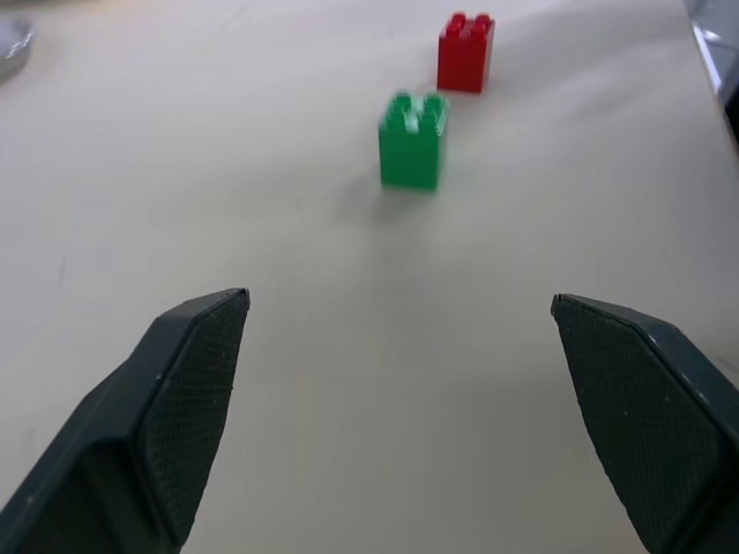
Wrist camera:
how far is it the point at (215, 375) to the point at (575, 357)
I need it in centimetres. ~7.1 cm
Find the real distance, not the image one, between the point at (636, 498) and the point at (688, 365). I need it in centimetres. ~2.3 cm
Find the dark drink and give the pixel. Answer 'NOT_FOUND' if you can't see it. NOT_FOUND
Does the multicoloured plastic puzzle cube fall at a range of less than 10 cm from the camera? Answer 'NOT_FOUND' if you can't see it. NOT_FOUND
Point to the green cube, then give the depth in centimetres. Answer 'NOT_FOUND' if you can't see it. (411, 140), 23.3 cm
